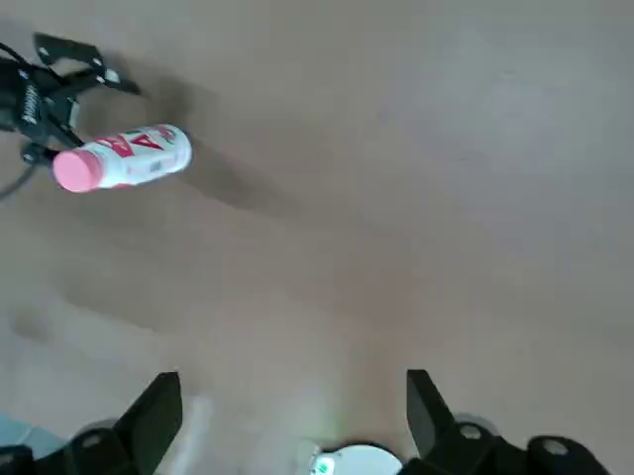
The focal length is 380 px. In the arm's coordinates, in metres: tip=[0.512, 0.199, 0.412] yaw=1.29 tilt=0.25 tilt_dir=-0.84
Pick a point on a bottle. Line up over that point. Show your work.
Bottle: at (140, 155)
Where the gripper would land: (351, 186)
Gap right in the picture ≈ -0.230 m
Gap up in the picture ≈ 0.055 m
Picture right, in the arm's axes = (cos(yaw), sin(yaw)) = (cos(1.29), sin(1.29)) = (0.277, 0.961)
Picture up, in the arm's axes = (-sin(yaw), cos(yaw)) = (-0.961, 0.277)
Move = gap right × picture right + gap up × picture up = -0.230 × (0.277, 0.961) + 0.055 × (-0.961, 0.277) = (-0.117, -0.206) m
New position = tip + move = (0.512, 0.199) + (-0.117, -0.206) = (0.395, -0.007) m
Distance to move = √((-0.117)² + (-0.206)²) = 0.237 m
Lined up before moving (within 0.02 m)? 0.237 ≥ 0.02, so no
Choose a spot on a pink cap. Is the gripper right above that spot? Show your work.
Pink cap: at (77, 170)
Where the gripper would land: (351, 186)
Gap right in the picture ≈ -0.250 m
Gap up in the picture ≈ 0.050 m
Picture right, in the arm's axes = (cos(yaw), sin(yaw)) = (cos(1.29), sin(1.29)) = (0.277, 0.961)
Picture up, in the arm's axes = (-sin(yaw), cos(yaw)) = (-0.961, 0.277)
Move = gap right × picture right + gap up × picture up = -0.250 × (0.277, 0.961) + 0.050 × (-0.961, 0.277) = (-0.117, -0.226) m
New position = tip + move = (0.512, 0.199) + (-0.117, -0.226) = (0.395, -0.027) m
Distance to move = √((-0.117)² + (-0.226)²) = 0.254 m
Lined up (within 0.02 m)? 0.254 ≥ 0.02, so no
